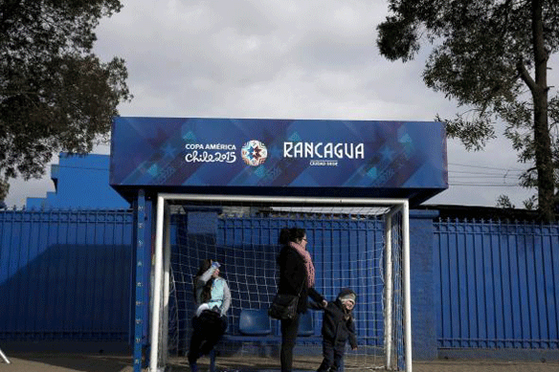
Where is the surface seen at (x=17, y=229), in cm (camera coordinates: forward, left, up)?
(1156, 458, -75)

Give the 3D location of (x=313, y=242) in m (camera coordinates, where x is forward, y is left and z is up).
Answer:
(11.70, -0.60, -1.00)

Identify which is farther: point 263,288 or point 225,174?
point 263,288

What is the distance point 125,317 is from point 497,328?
644cm

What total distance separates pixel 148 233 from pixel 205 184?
1.48 meters

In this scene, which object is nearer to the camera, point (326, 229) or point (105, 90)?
point (326, 229)

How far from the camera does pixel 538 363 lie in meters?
11.1

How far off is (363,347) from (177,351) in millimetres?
3135

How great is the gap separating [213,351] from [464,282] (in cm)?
485

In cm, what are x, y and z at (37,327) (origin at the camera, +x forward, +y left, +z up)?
(1136, 416, -244)

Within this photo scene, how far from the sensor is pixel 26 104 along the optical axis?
1735 cm

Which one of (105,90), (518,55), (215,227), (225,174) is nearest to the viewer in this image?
(225,174)

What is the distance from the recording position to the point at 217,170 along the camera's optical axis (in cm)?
865

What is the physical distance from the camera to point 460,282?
1155cm

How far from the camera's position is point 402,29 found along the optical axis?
15.5 m

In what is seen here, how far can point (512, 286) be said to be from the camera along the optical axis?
1158 cm

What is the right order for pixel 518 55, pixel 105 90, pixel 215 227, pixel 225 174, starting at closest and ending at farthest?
pixel 225 174 → pixel 215 227 → pixel 518 55 → pixel 105 90

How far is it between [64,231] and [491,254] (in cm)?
750

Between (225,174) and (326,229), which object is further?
(326,229)

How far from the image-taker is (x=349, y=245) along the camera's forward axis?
11660 millimetres

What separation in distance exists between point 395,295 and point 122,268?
15.8 ft

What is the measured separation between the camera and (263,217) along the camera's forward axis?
11.7m

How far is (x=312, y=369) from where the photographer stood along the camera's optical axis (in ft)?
32.0
